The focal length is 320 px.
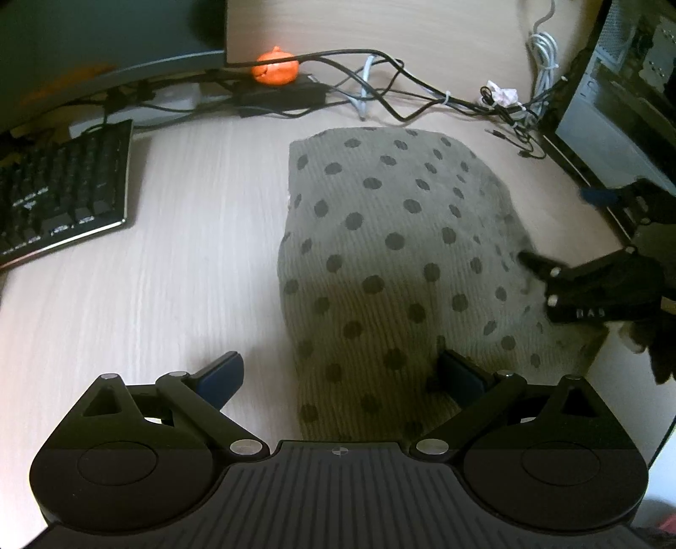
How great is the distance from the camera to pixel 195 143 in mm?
280

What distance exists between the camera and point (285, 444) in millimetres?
62

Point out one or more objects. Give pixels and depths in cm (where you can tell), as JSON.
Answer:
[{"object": "desk", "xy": [168, 262], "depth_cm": 19.7}, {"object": "black power brick among cables", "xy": [282, 97]}]

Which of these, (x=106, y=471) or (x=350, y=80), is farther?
(x=350, y=80)

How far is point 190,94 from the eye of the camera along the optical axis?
0.297 m

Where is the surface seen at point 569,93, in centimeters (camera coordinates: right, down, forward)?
(36.5, -29.4, 33.9)

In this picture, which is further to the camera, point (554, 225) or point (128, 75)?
point (554, 225)

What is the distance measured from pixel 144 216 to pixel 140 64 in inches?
5.49

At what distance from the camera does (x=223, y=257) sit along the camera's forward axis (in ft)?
0.675

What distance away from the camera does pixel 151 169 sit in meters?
0.250

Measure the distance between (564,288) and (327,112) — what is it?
0.316 metres

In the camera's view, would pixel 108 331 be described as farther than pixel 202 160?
No

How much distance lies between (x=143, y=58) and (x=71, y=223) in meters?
0.151

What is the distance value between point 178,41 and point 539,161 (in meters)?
0.484

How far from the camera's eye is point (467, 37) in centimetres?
33.2

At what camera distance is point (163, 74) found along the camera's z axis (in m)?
0.203

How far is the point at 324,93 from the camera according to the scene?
0.340 meters

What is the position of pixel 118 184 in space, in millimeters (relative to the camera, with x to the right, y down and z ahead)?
(-179, -75, 201)
